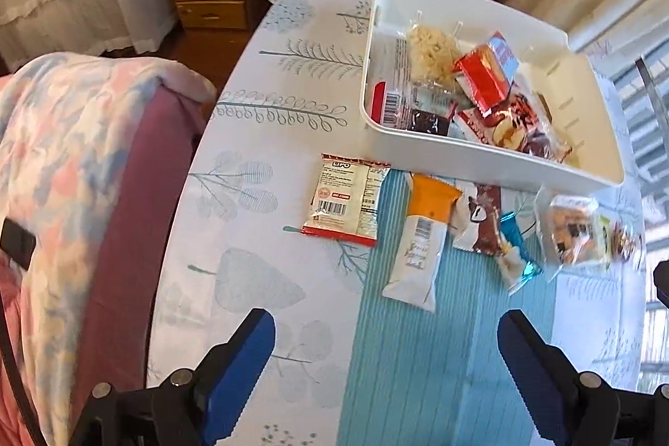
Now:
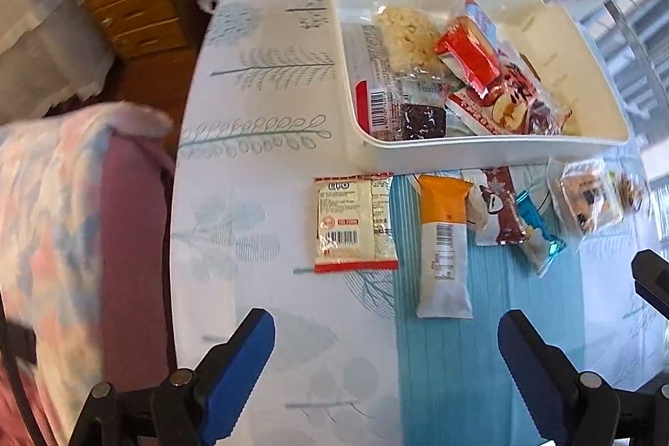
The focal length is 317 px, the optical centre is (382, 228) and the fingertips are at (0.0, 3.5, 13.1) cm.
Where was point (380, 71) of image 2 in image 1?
[401, 78]
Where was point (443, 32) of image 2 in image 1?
[463, 55]
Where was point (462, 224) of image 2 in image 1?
[443, 223]
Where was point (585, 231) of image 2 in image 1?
[563, 261]
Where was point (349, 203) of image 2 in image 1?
[346, 181]
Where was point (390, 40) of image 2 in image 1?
[414, 54]
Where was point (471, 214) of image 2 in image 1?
[454, 219]
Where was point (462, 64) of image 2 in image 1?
[471, 83]
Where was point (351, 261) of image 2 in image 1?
[334, 230]
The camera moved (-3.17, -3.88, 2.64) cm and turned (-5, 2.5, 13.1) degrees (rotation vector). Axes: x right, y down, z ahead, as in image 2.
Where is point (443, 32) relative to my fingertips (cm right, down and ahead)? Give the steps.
Same point in image 1: (463, 55)
Lens distortion: too large to triangulate
Depth by eye: about 26.2 cm
Right of the camera: about 6.0 cm
Down from the camera: about -19.2 cm
From the fingertips = (right, down, depth) - fingertips = (6.0, -19.2, 26.2) - (0.0, 3.5, 13.1) = (6.0, -22.7, 13.1) cm
Would closing now pinch that exact spot? no
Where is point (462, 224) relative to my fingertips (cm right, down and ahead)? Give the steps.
Same point in image 1: (443, 223)
Lens distortion: small
Without the rotation = (443, 223) rotated by (5, -2.5, -13.1) degrees = (423, 183)
Disparity in y = 183 - 224 = -41 px
Pixels from centre = 183 - 228 = -45 px
Depth = (focal length * move down - pixels from centre * move ahead) / disparity = (317 * (-3.88) - (-45) * 2.64) / (-41) = (-1229.96 - (-118.8)) / (-41) = -1111.16 / (-41) = 27.1 cm
Right of the camera: about 7.0 cm
Down from the camera: about -0.4 cm
From the fingertips = (right, down, depth) - fingertips = (7.0, -0.4, 27.1) - (0.0, 3.5, 13.1) = (7.0, -3.9, 14.0) cm
Would closing now pinch that exact spot? no
